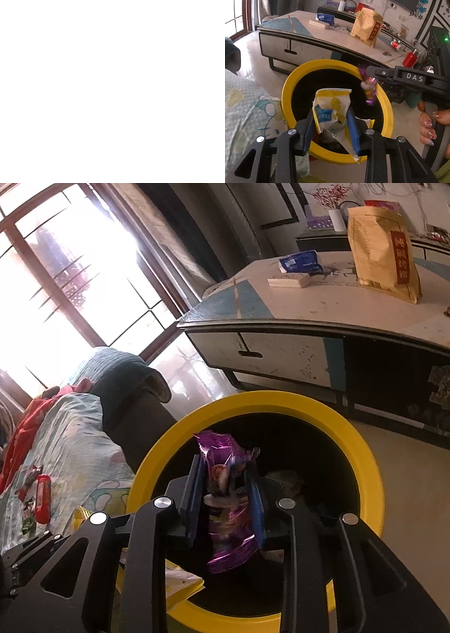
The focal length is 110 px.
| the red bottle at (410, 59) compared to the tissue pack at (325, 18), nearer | the red bottle |
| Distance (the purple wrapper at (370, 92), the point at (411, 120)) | 1186 millimetres |
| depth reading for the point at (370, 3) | 1449 millimetres |
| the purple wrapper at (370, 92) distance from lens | 192 millimetres |
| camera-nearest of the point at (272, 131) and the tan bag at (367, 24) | the point at (272, 131) |
